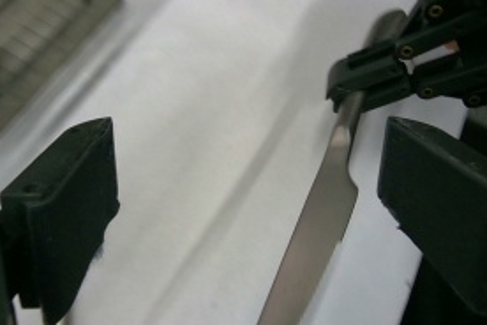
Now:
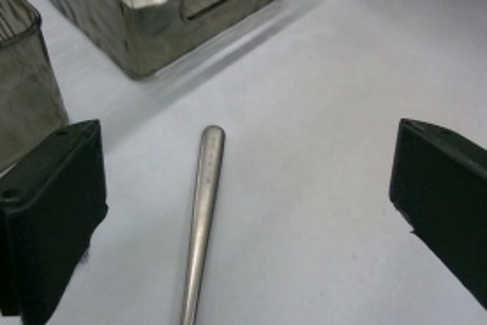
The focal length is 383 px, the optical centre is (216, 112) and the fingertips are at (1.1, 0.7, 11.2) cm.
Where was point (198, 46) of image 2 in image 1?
[29, 101]
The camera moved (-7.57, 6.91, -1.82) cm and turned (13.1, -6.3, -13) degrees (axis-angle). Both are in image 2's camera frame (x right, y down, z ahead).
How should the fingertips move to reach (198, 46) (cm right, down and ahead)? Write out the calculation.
Same point in image 1: (29, 101)
Lens distortion: small
Without the rotation = (29, 101) rotated by (-13.1, 6.3, 13) degrees = (75, 151)
Disparity in x = 75 - 198 = -123 px
Pixels from centre = 75 - 216 = -141 px
Depth = (focal length · move right - pixels from centre · move ahead) / disparity = (383 · (-7.57) - (-141) · (-1.82)) / (-123) = (-2899.31 - 256.62) / (-123) = -3155.93 / (-123) = 25.7 cm
Right of the camera = (x - centre x) · depth / focal length = (198 - 216) · 25.7 / 383 = -1.2 cm
Down from the camera = (y - centre y) · depth / focal length = (46 - 112) · 25.7 / 383 = -4.4 cm
Offset = (right, down, depth) - fingertips = (-1.2, -4.4, 25.7) - (1.1, 0.7, 11.2) = (-2.3, -5.1, 14.5) cm
Would the fingertips close on that exact spot? no
